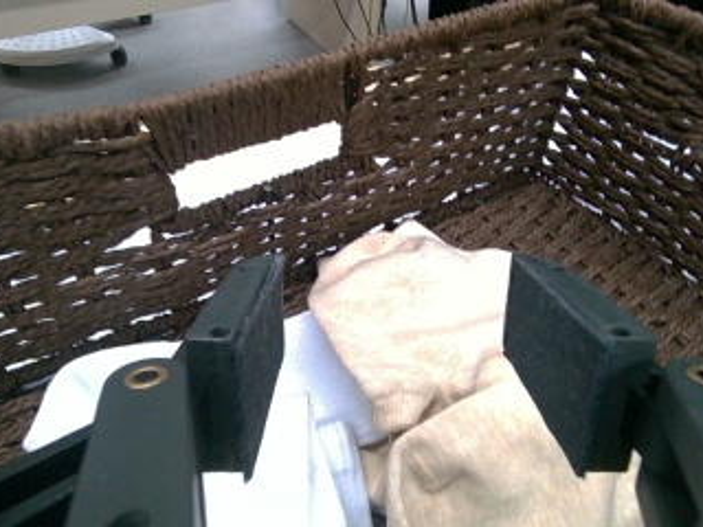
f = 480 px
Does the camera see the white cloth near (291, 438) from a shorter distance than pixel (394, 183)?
yes
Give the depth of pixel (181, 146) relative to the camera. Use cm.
17.4
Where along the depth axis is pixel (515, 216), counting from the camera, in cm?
28.5
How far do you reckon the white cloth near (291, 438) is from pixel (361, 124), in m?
0.133
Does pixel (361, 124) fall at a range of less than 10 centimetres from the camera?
no
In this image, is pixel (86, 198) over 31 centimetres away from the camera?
no
